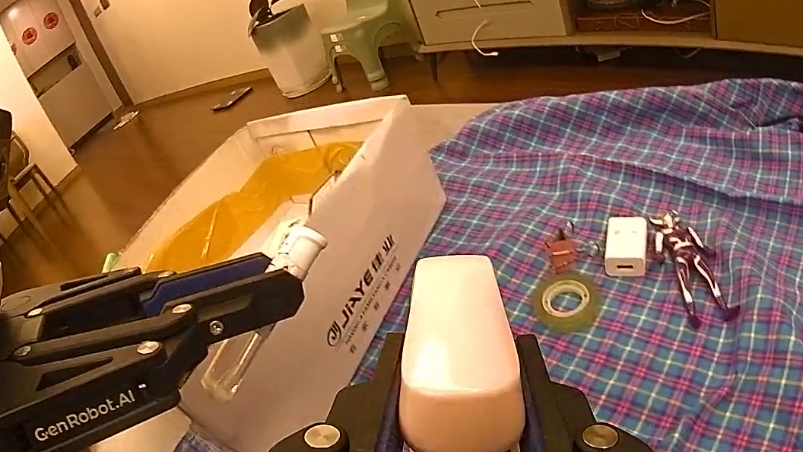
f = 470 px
**Is it true that the tape roll is anywhere but the left half of the image?
A: yes B: no**
A

**Should the camera swing right or left to bring the tape roll toward the centre of the view?
A: left B: right**
B

**Which vertical edge of the frame is not the closest one to the white charger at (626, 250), right or left?
A: left B: right**
A

